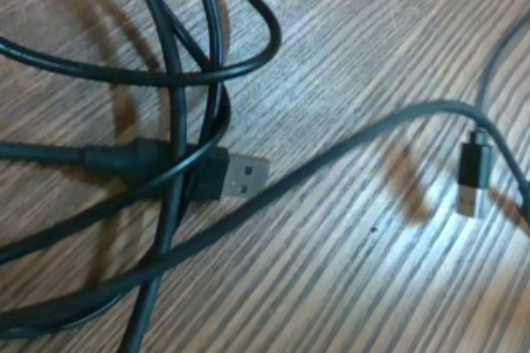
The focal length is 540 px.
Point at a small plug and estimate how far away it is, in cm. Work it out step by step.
Pixel: (474, 157)
Edges: (470, 217), (478, 129)
Size in the image = sqrt((478 - 470)**2 + (217 - 129)**2) = 88 px
Physical size ~ 4.0 cm
Depth = focal length * physical size / size in the image = 540 * 4.0 / 88 = 24.5 cm
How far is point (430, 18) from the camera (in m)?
0.238
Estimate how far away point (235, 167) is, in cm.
16.0
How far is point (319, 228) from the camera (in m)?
0.186
